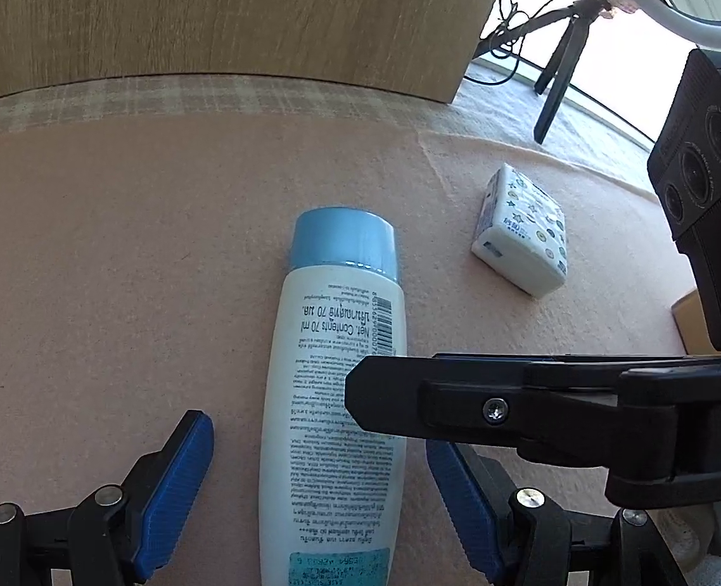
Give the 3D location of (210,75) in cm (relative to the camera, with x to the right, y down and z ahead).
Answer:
(-9.5, -14.6, 21.5)

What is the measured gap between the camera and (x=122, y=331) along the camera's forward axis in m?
0.120

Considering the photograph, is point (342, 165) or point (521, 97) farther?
point (521, 97)

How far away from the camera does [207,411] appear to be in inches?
4.67

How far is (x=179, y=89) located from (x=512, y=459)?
0.891 feet

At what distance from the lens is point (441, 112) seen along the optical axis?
296mm

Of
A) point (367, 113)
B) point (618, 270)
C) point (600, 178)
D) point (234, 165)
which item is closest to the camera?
point (234, 165)

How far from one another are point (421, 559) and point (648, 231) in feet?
1.537

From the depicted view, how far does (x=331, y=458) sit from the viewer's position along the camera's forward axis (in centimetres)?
10.3

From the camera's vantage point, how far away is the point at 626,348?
236mm

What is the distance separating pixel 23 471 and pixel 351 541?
10.9 centimetres

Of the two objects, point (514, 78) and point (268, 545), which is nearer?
point (268, 545)

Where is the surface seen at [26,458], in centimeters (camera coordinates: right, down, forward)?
(-10.7, 5.3, 8.3)

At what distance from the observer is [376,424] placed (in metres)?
0.091

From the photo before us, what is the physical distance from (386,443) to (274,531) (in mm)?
42

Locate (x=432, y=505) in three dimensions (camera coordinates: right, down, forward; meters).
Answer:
(0.029, 0.080, 0.131)

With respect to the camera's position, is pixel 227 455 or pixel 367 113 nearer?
pixel 227 455

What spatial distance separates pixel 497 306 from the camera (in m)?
0.197

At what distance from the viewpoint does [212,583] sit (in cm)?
9.0

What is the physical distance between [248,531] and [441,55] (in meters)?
0.329

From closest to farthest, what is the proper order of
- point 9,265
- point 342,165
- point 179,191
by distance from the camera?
point 9,265 < point 179,191 < point 342,165

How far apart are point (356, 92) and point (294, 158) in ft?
0.347

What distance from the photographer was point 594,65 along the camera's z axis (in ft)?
1.701
